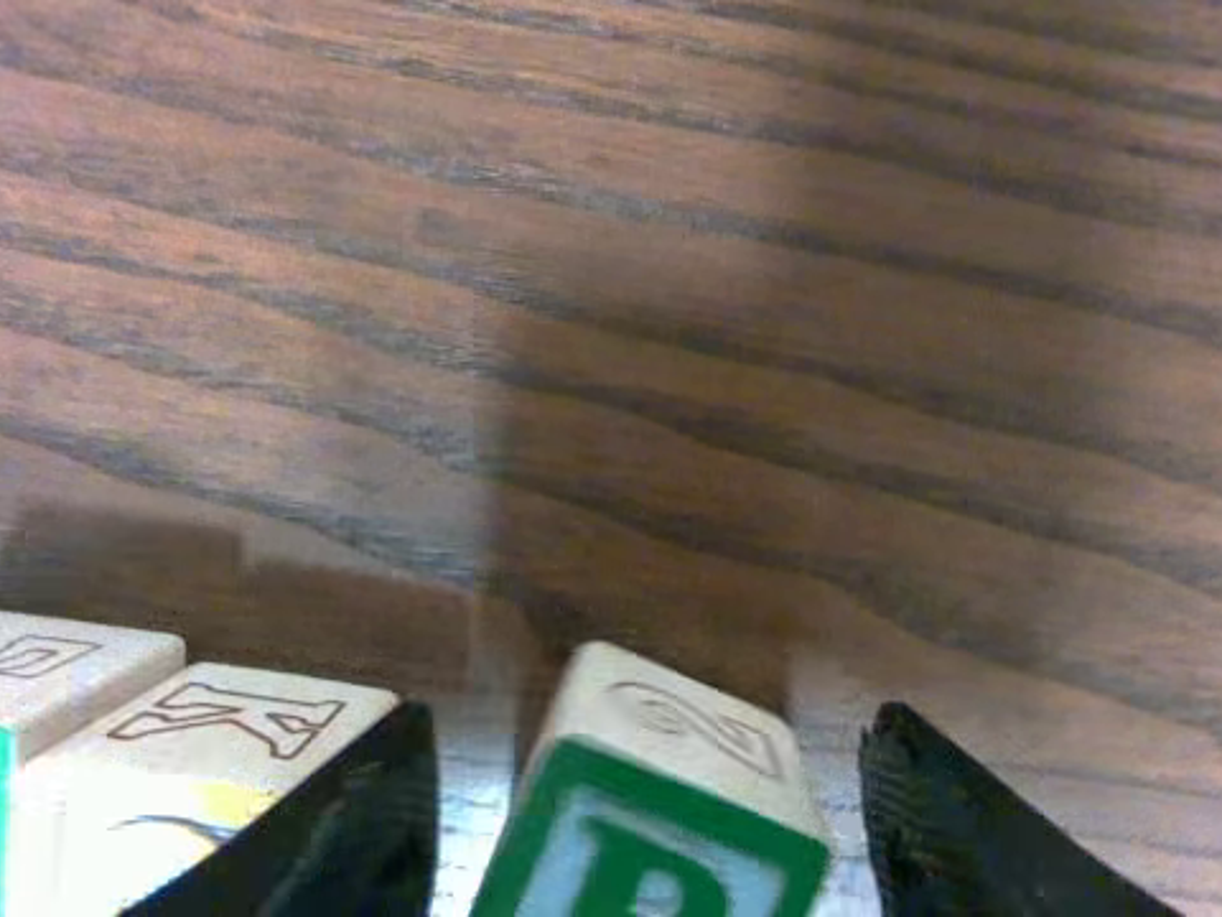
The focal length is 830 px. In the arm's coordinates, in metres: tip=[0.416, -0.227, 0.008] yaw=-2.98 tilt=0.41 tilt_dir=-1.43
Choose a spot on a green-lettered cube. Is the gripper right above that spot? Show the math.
Green-lettered cube: at (632, 854)
Where the gripper would land: (634, 751)
Gap right in the picture ≈ 0.000 m
Gap up in the picture ≈ -0.003 m
Picture right, in the arm's axes = (cos(yaw), sin(yaw)) = (cos(-2.98), sin(-2.98)) = (-0.987, -0.161)
Picture up, in the arm's axes = (-sin(yaw), cos(yaw)) = (0.161, -0.987)
Move = gap right × picture right + gap up × picture up = 0.000 × (-0.987, -0.161) + (-0.003) × (0.161, -0.987) = (0.000, 0.003) m
Target = tip + move = (0.416, -0.227) + (0.000, 0.003) = (0.416, -0.224) m
Length of the move = √(0.000² + 0.003²) = 0.003 m
Lined up (within 0.02 m)? 0.003 < 0.02, so yes
